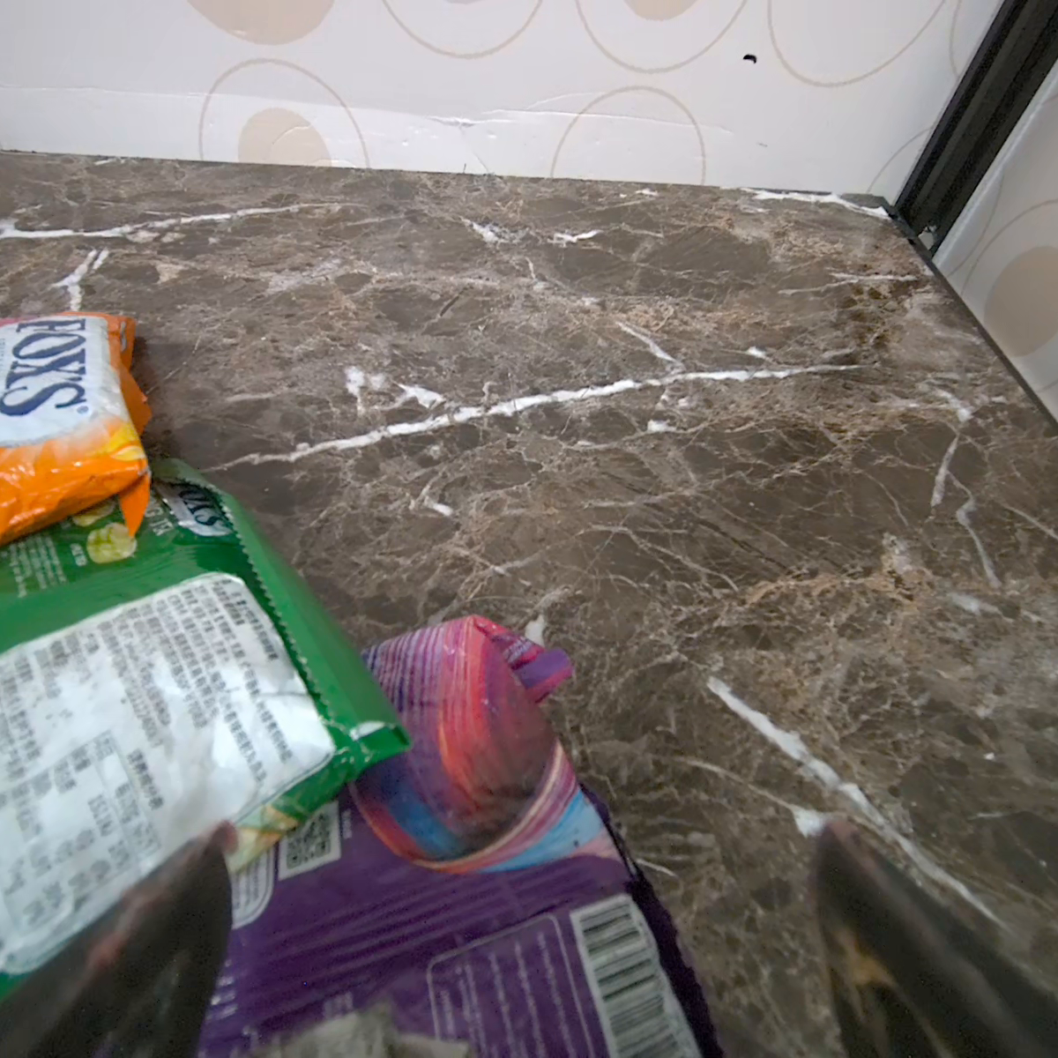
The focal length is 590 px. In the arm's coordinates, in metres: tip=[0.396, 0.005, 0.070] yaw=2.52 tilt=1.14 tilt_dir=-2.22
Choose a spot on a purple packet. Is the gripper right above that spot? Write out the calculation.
Purple packet: at (454, 944)
Going straight down, the gripper lands at: (508, 888)
Offset right in the picture ≈ -0.009 m
Offset up in the picture ≈ -0.009 m
Picture right, in the arm's axes = (cos(yaw), sin(yaw)) = (cos(2.52), sin(2.52)) = (-0.813, 0.582)
Picture up, in the arm's axes = (-sin(yaw), cos(yaw)) = (-0.582, -0.813)
Move = offset right * picture right + offset up * picture up = -0.009 * (-0.813, 0.582) + (-0.009) * (-0.582, -0.813) = (0.013, 0.002) m
Goal = tip + move = (0.396, 0.005) + (0.013, 0.002) = (0.409, 0.007) m
Length of the move = sqrt(0.013^2 + 0.002^2) = 0.013 m
Lined up (within 0.02 m)? 0.013 < 0.02, so yes
